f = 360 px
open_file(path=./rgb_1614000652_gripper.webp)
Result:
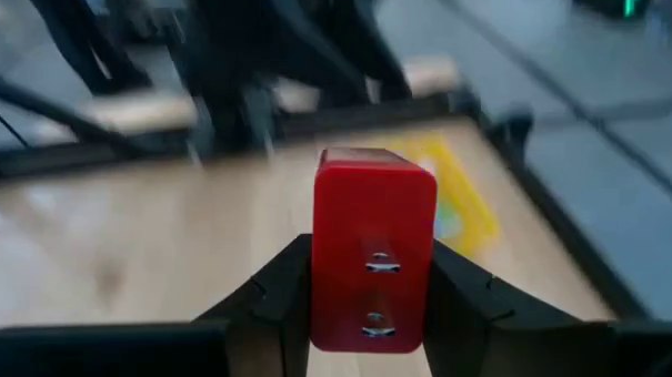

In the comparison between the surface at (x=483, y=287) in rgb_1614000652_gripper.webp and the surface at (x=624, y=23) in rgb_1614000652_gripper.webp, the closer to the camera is the surface at (x=483, y=287) in rgb_1614000652_gripper.webp.
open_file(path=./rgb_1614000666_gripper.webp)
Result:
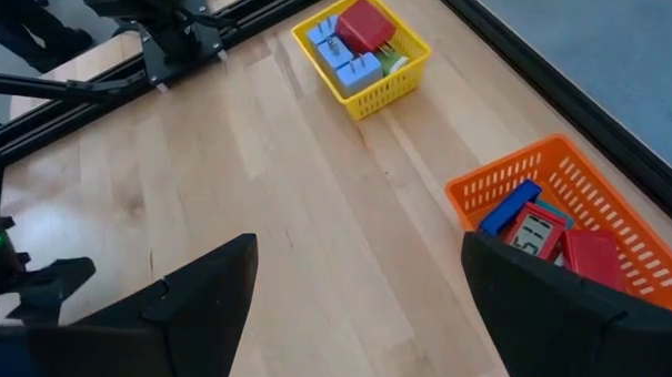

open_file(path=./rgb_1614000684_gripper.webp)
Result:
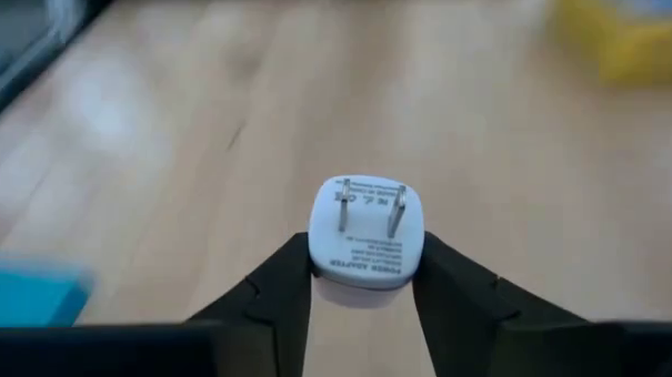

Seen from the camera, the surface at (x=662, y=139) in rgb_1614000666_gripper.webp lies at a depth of 116.9 centimetres.
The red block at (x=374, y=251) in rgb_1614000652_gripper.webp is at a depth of 8.0 centimetres.
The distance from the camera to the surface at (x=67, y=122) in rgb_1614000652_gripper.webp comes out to 46.4 centimetres.
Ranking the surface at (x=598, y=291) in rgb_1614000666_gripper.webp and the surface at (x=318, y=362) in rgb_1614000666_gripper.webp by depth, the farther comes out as the surface at (x=318, y=362) in rgb_1614000666_gripper.webp.
